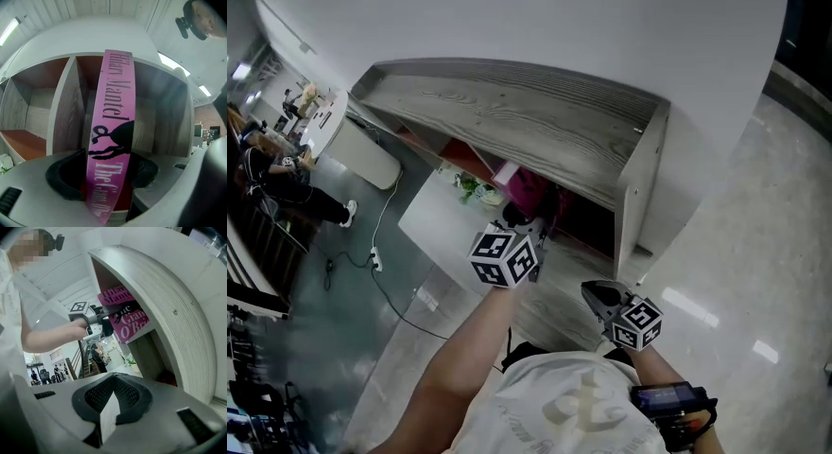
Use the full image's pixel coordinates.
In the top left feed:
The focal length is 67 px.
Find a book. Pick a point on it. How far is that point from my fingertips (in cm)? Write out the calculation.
Where the fingertips would meet: pixel (108, 144), depth ~ 11.0 cm
Book: pixel (113, 111), depth ~ 5.6 cm
Ahead = object depth - fingertip depth = 5.6 - 11.0 = -5.4 cm
Right of the fingertips ~ 0.0 cm
Down from the fingertips ~ -5.5 cm
Distance = sqrt(ahead**2 + right**2 + down**2) = sqrt((-5.4)**2 + 0.0**2 + (-5.5)**2) = 7.7 cm
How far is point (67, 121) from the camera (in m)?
0.106
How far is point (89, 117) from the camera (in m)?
0.211
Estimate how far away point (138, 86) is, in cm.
16.0
